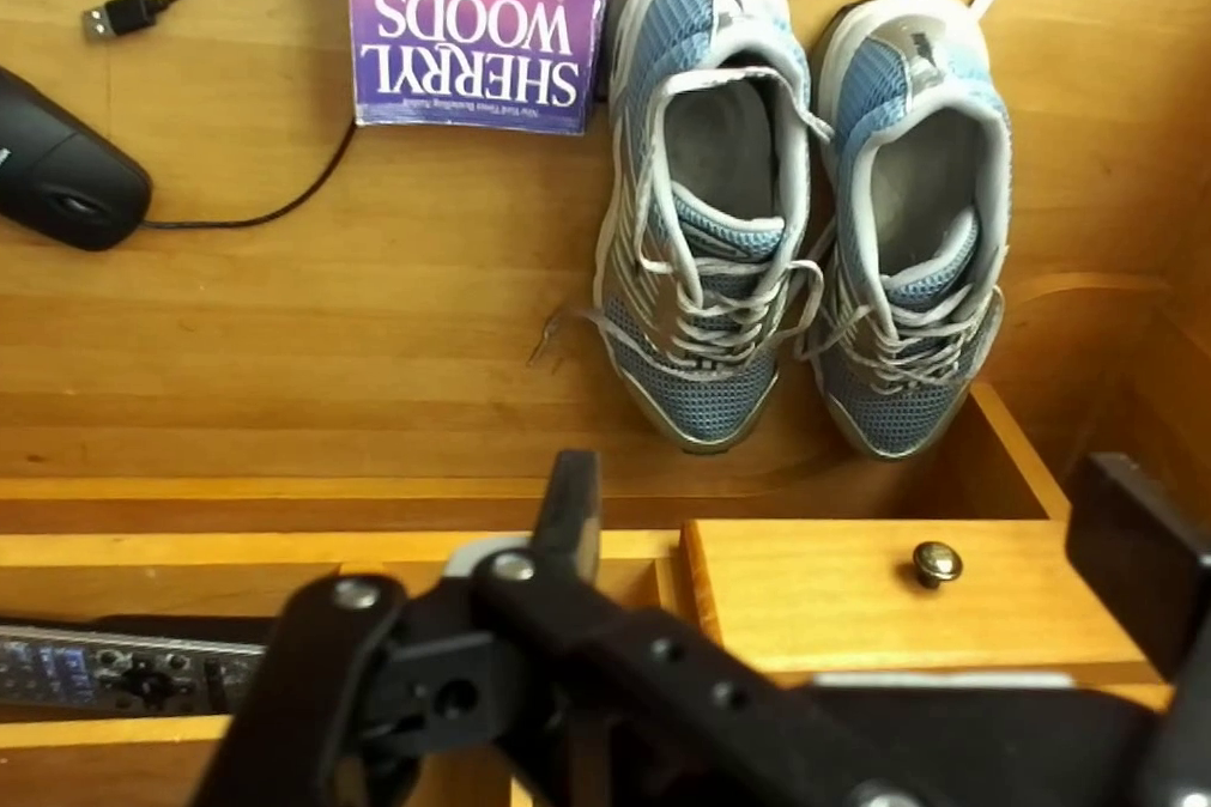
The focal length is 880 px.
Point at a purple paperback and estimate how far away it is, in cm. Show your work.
Location: (474, 42)
Opposite edges: (351, 44), (600, 44)
Span in the image = 600 - 351 = 249 px
True span ≈ 10.5 cm
Depth = focal length · true span / span in the image = 880 · 10.5 / 249 = 37.1 cm
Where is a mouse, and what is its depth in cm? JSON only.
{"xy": [26, 151], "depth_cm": 39.5}
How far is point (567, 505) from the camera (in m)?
0.13
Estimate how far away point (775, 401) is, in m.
0.57
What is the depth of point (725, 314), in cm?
42.2
